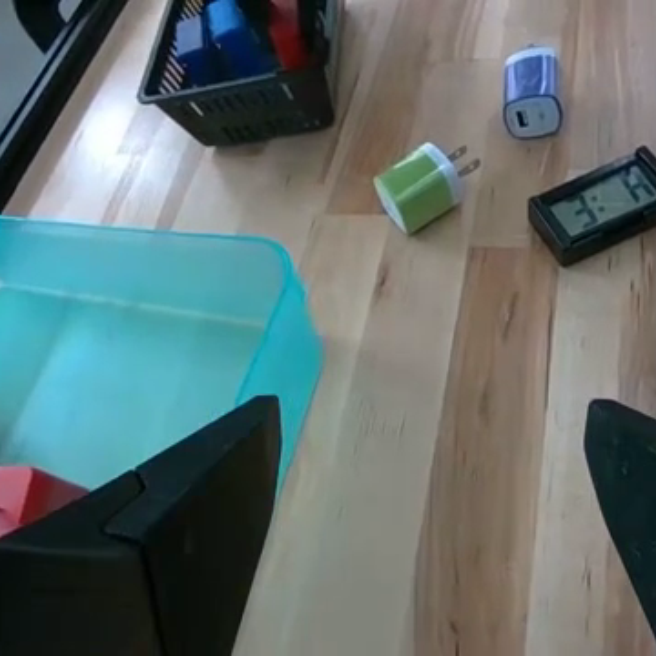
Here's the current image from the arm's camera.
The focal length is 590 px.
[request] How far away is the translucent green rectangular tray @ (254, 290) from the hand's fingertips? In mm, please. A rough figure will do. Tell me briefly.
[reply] My estimate: 188 mm.
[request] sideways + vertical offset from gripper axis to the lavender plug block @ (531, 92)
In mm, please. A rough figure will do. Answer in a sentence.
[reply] The sideways and vertical offset from the gripper's axis to the lavender plug block @ (531, 92) is 63 mm to the right and 69 mm up.
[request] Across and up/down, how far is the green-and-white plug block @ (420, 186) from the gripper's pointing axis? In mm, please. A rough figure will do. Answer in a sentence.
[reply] Aligning the claw with the green-and-white plug block @ (420, 186) in the tool frame takes 6 mm to the right and 25 mm up.
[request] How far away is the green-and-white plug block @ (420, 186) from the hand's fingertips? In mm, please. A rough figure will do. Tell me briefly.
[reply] My estimate: 198 mm.
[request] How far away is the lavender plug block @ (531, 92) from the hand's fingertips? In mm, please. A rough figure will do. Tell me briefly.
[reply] My estimate: 241 mm.
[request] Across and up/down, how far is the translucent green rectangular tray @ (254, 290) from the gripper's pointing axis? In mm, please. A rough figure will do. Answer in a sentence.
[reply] Go 72 mm to the left and 21 mm down.
